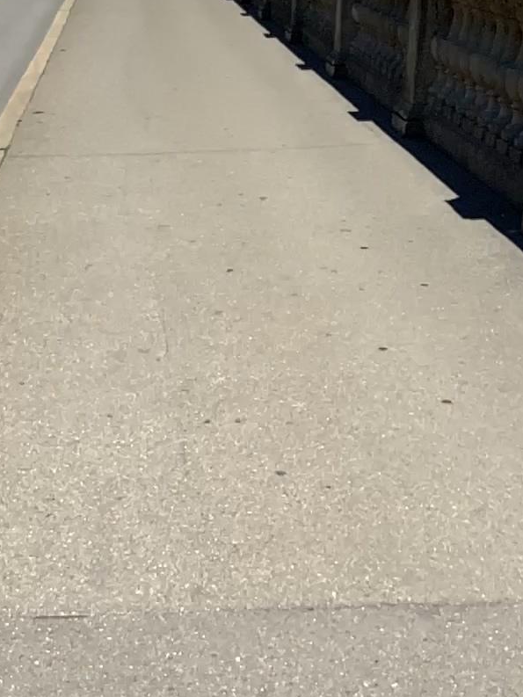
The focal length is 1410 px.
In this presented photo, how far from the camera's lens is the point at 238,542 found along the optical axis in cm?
316

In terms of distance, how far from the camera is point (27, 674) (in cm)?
259

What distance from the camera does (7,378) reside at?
162 inches

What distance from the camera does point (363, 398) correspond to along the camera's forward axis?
4.05 metres

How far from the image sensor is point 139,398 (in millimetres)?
4012

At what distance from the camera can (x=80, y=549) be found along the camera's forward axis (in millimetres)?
3111

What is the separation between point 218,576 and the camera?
3003 mm

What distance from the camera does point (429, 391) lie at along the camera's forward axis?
4.12 meters
